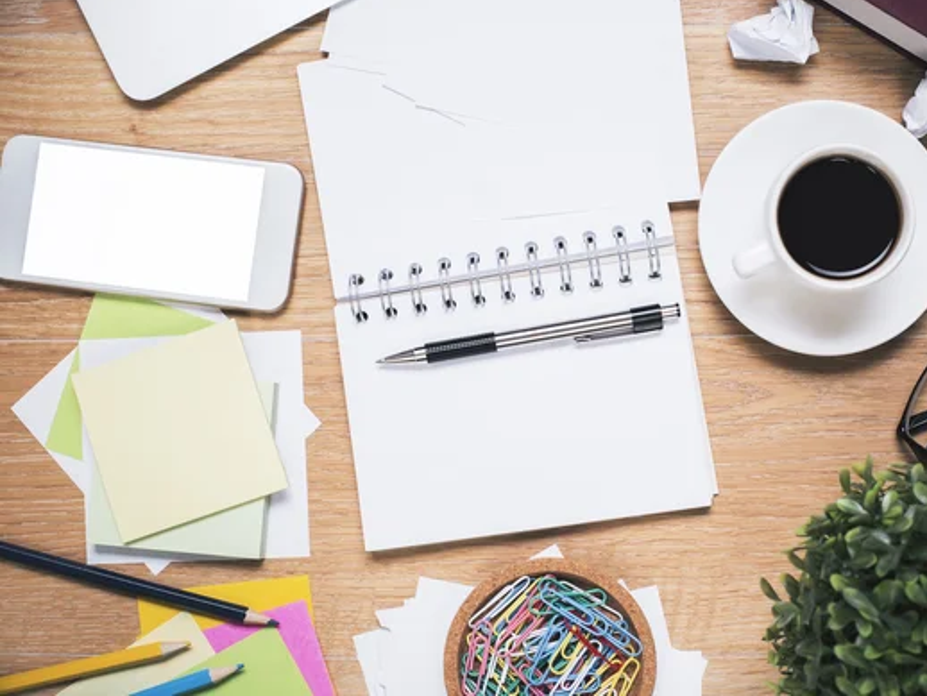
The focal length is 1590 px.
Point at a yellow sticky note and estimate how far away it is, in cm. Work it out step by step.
Pixel: (179, 432)
Opposite edges: (153, 534), (206, 328)
Apparent span = √((206 - 153)² + (534 - 328)²) = 213 px
Physical span ≈ 10.0 cm
Depth = focal length · physical span / apparent span = 1590 · 10.0 / 213 = 74.6 cm
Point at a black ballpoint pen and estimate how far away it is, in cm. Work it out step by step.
Pixel: (539, 337)
Opposite edges: (378, 362), (679, 312)
Apparent span = √((679 - 378)² + (362 - 312)²) = 305 px
Physical span ≈ 14.1 cm
Depth = focal length · physical span / apparent span = 1590 · 14.1 / 305 = 73.5 cm
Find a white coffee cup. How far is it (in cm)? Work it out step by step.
Pixel: (777, 246)
Opposite edges: (732, 263), (909, 195)
Apparent span = √((909 - 732)² + (263 - 195)²) = 190 px
Physical span ≈ 8.3 cm
Depth = focal length · physical span / apparent span = 1590 · 8.3 / 190 = 69.5 cm
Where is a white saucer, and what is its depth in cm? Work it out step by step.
Pixel: (777, 283)
Opposite edges: (750, 124), (892, 337)
Apparent span = √((892 - 750)² + (337 - 124)²) = 256 px
Physical span ≈ 11.6 cm
Depth = focal length · physical span / apparent span = 1590 · 11.6 / 256 = 72.0 cm
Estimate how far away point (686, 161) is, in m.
0.741
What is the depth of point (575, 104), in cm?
74.2
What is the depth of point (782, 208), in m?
0.703
